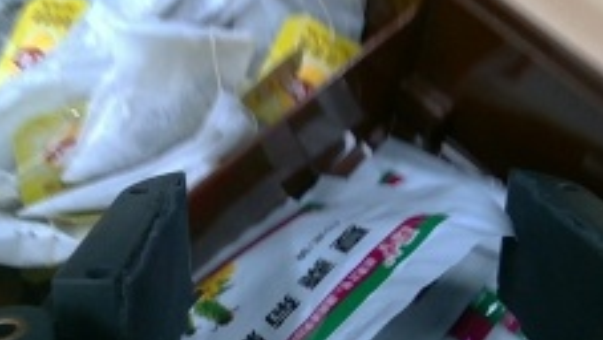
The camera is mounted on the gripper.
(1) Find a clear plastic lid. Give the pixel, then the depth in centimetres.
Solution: I can't tell, because I don't see any clear plastic lid.
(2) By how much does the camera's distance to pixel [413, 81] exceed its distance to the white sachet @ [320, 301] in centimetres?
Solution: 3.7cm more distance.
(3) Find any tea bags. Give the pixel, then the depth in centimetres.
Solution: [120, 78], 13.6cm
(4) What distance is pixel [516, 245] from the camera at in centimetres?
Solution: Estimated at 9.4cm.
